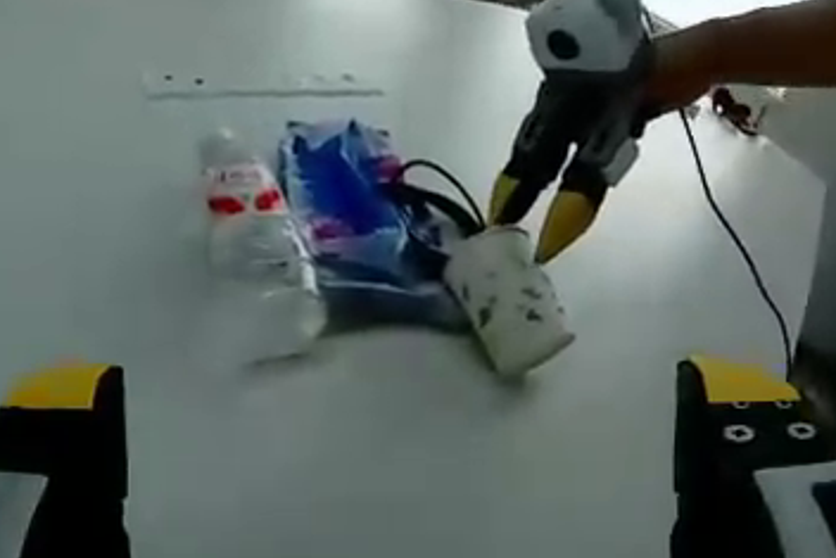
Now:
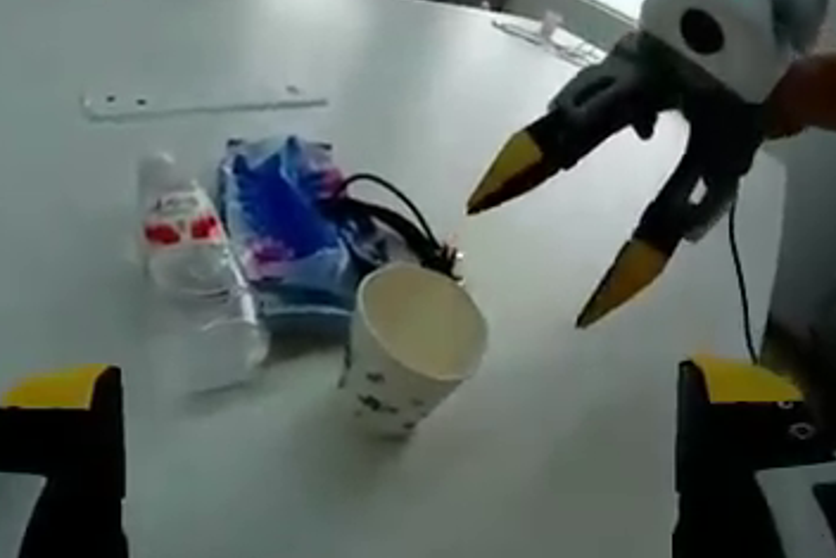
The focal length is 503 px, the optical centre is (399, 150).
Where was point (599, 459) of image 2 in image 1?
[638, 450]
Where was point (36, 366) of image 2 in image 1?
[88, 330]
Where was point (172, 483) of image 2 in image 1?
[221, 450]
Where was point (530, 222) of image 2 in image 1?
hidden
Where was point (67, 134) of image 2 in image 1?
[125, 109]
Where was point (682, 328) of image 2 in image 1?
[721, 331]
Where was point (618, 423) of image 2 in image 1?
[657, 417]
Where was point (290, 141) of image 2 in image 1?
[351, 124]
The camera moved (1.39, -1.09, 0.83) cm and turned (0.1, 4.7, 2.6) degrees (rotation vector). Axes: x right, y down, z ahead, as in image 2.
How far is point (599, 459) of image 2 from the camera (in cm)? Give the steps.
Match in image 1: (638, 450)
Lens distortion: too large to triangulate
Depth by eye: about 26.9 cm
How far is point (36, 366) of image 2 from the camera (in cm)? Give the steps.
Match in image 1: (88, 330)
Lens distortion: too large to triangulate
Depth by eye: about 20.2 cm
